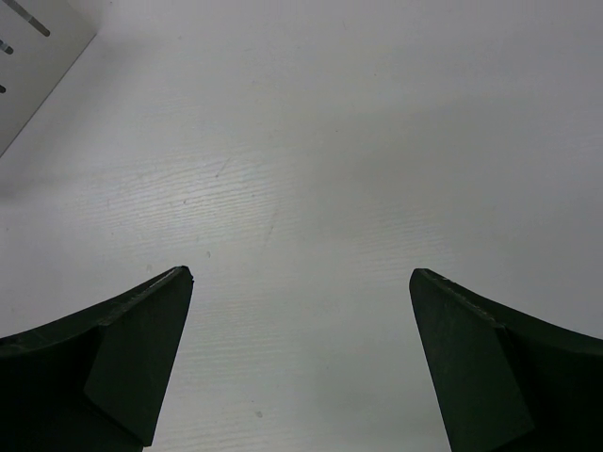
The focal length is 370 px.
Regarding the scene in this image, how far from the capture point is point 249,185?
31.4 centimetres

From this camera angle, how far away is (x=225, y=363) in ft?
0.963

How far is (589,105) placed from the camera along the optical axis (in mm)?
292

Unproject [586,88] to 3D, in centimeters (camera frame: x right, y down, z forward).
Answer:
(23.1, -10.9, 29.4)

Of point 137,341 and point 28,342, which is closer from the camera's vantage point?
point 28,342

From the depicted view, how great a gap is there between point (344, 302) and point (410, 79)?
194 millimetres

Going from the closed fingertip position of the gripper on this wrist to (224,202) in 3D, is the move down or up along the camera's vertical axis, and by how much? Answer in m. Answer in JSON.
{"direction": "up", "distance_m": 0.039}

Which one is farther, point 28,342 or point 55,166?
point 55,166

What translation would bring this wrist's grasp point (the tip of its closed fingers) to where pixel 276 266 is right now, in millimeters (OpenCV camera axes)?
(-18, 14, 152)

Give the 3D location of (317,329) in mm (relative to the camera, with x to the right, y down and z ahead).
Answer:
(15, 82, 290)

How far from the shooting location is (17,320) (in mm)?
319

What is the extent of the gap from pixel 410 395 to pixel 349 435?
55 millimetres

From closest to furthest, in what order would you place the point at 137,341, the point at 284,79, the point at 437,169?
1. the point at 137,341
2. the point at 437,169
3. the point at 284,79

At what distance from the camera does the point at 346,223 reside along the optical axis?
0.300m

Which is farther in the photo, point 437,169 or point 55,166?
point 55,166

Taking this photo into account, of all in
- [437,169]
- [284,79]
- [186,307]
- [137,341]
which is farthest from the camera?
[284,79]

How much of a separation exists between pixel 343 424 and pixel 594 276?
0.217 meters

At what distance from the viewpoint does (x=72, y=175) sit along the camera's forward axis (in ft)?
1.098

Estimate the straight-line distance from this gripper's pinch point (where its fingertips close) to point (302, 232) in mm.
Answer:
154

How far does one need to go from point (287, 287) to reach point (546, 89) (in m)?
0.264

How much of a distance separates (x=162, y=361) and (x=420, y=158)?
250mm

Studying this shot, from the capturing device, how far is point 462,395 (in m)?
0.100

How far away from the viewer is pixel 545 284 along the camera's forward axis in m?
0.275

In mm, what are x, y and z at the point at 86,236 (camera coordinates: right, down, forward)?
(-186, 11, 324)

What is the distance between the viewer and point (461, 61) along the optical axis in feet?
1.015

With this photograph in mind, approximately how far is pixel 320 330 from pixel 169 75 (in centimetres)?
26.3

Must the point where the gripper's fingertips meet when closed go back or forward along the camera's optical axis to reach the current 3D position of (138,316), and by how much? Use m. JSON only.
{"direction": "back", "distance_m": 0.045}
